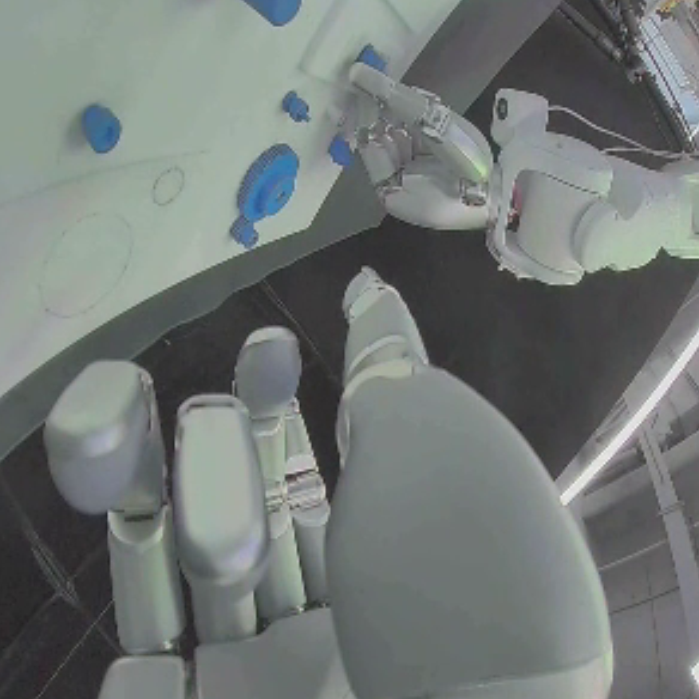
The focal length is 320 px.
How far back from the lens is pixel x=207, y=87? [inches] about 5.5 inches
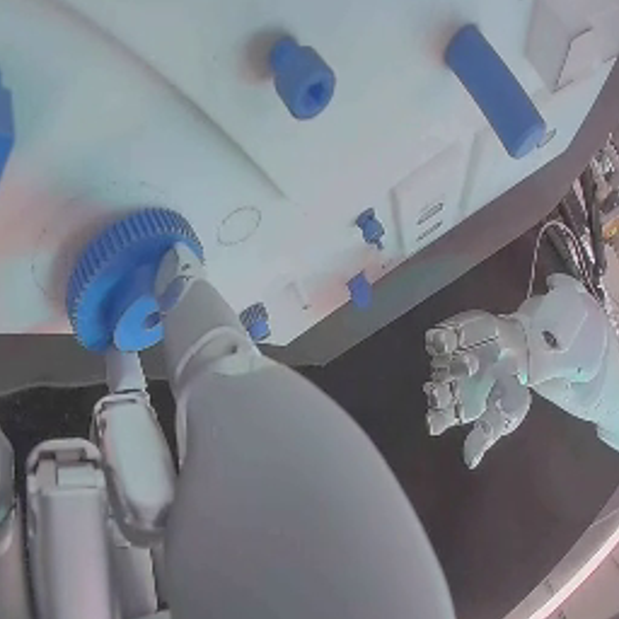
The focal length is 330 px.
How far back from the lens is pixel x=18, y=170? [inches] about 2.5 inches
